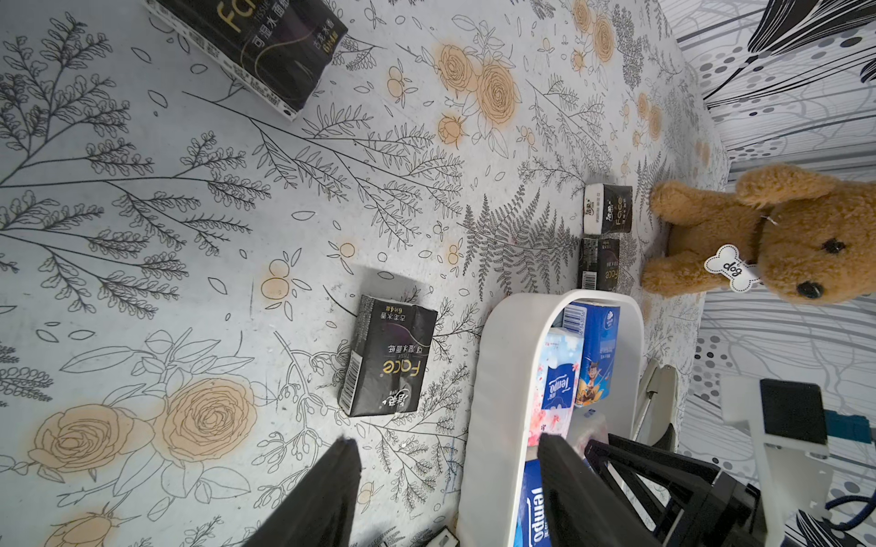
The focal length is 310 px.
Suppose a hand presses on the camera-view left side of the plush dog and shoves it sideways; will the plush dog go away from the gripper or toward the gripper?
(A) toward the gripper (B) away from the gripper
B
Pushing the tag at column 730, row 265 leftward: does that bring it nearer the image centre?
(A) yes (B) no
A
